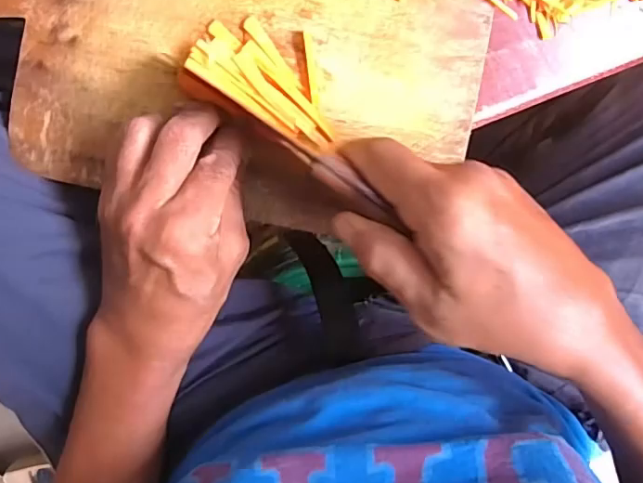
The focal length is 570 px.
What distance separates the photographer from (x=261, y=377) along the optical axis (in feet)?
1.270

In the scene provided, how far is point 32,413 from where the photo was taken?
1.135 ft

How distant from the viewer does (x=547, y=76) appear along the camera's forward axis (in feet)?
1.257

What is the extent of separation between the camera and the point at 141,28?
0.320m

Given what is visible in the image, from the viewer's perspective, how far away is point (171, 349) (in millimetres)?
310

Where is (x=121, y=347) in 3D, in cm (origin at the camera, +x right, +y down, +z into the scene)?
(-11.3, 6.1, 30.7)

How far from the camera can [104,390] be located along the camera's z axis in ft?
1.028

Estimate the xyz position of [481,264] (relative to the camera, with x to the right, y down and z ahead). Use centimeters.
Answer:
(6.8, 1.0, 23.5)

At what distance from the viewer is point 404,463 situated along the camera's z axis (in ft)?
0.866

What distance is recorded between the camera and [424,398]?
313 millimetres

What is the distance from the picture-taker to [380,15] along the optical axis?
33.0cm

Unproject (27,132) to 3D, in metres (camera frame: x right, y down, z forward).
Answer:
(-0.188, -0.071, 0.326)
